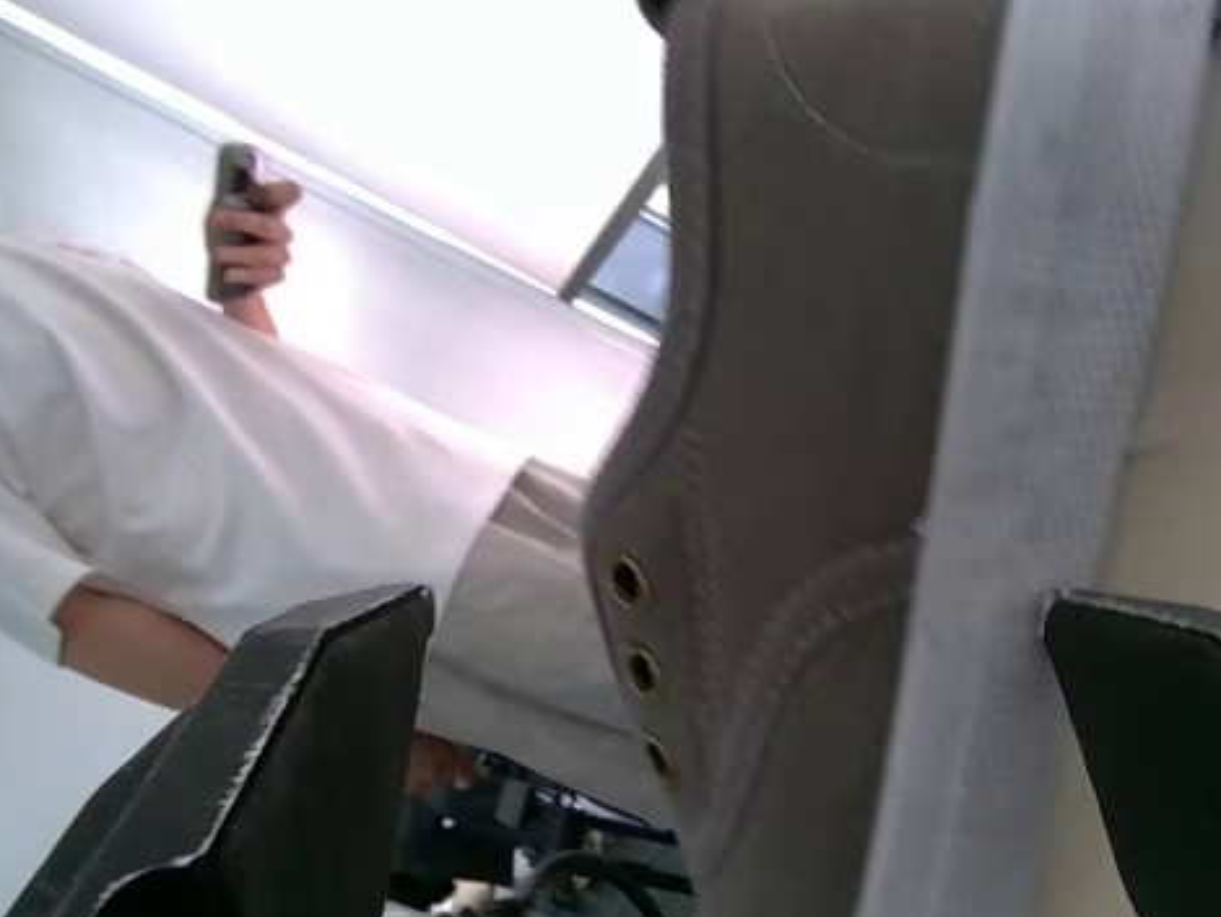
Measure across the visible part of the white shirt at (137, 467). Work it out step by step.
Real size ~ 38.8 cm
Edge pixels: (47, 657), (212, 309)
Size in pixels = sqrt((212 - 47)**2 + (657 - 309)**2) = 385 px
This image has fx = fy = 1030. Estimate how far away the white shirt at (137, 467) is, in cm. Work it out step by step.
Distance from the camera = focal length * real size / size in pixels = 1030 * 38.8 / 385 = 103.8 cm
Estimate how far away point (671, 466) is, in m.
0.13
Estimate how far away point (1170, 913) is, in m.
0.08
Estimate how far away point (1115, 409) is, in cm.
9.9
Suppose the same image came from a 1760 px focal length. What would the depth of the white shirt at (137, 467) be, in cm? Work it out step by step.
Distance from the camera = focal length * real size / size in pixels = 1760 * 38.8 / 385 = 177.4 cm
